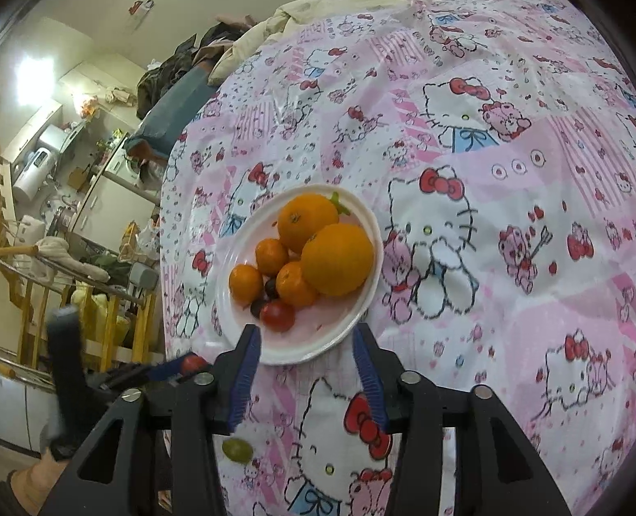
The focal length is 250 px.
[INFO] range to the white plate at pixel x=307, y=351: 0.200 metres.
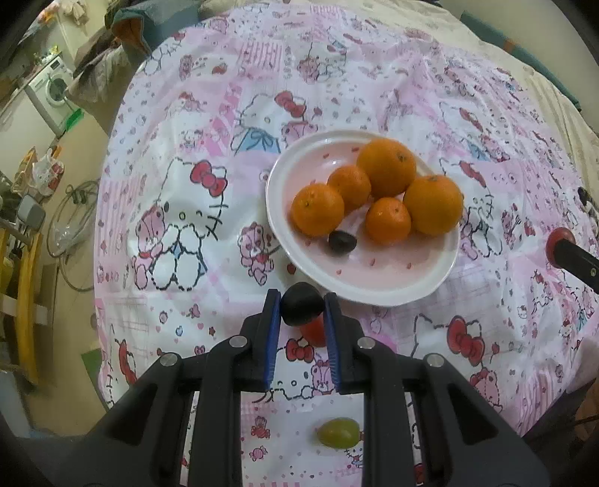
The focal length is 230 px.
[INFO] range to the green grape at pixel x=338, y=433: 0.124 metres.
